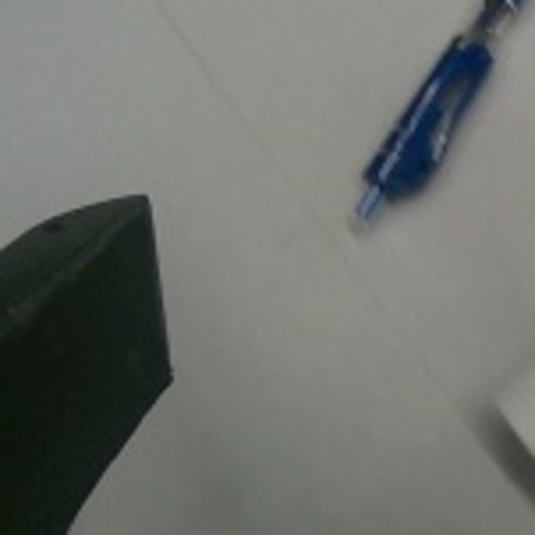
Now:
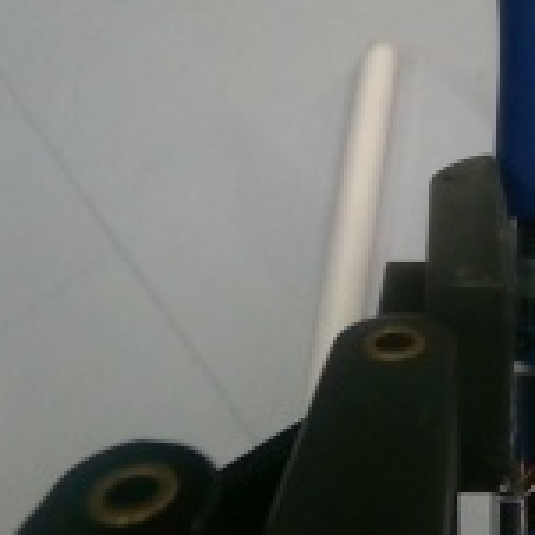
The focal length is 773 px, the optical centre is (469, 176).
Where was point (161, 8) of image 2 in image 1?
out of view
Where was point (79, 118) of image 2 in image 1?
out of view
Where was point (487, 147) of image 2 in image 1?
out of view
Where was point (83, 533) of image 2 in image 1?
on the gripper
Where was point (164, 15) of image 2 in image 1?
out of view
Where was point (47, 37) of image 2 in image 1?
out of view
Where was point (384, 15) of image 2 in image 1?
out of view
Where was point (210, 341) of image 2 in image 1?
out of view
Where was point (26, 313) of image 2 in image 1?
out of view
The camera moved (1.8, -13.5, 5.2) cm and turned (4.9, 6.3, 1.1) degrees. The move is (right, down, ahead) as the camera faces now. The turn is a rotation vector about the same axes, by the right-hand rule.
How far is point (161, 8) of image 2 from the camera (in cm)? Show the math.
Same point in image 1: out of view, so can't triangulate
Depth ≈ 28.5 cm
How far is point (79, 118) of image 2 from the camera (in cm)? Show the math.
Same point in image 1: out of view, so can't triangulate
Depth ≈ 26.1 cm
